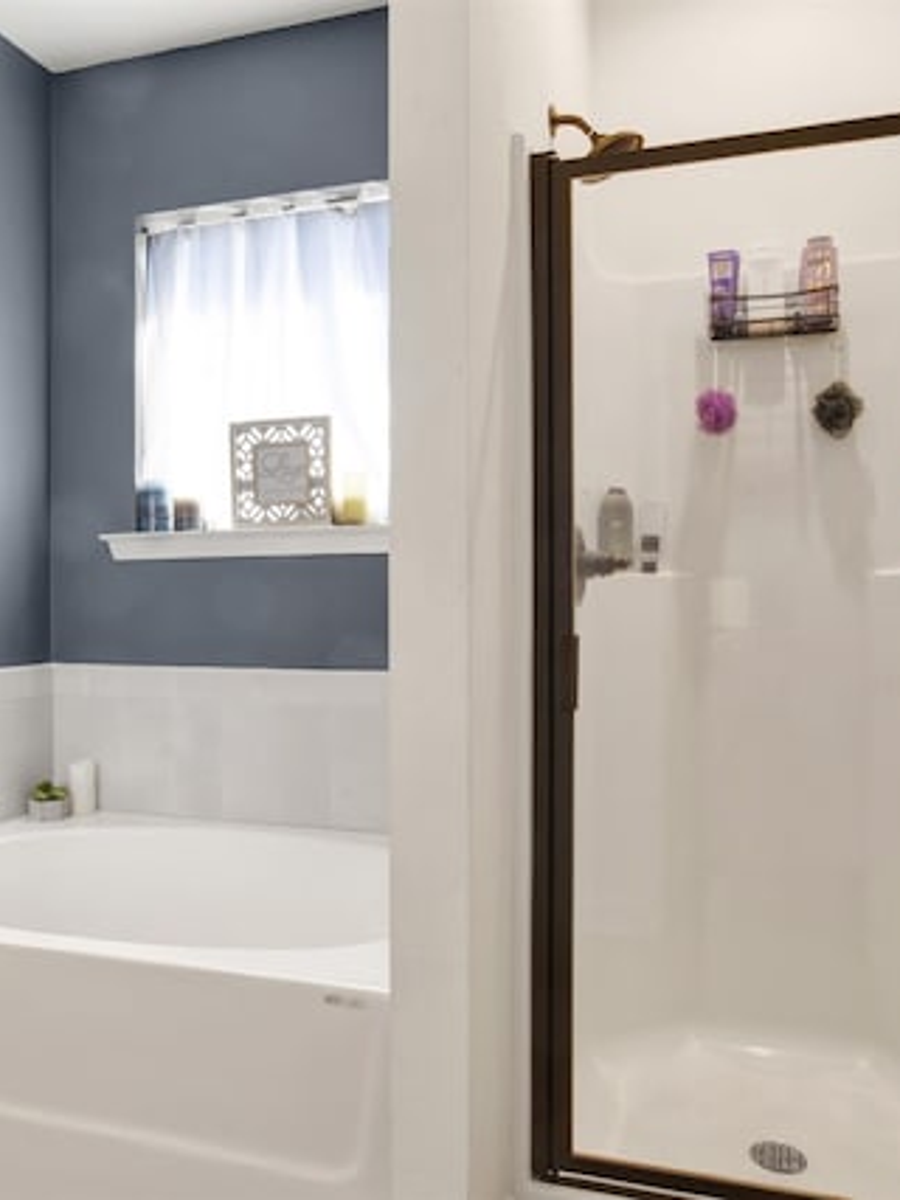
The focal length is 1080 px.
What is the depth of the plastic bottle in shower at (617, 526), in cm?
220.5
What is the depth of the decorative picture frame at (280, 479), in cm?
306.6
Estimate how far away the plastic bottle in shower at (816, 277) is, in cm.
235.7
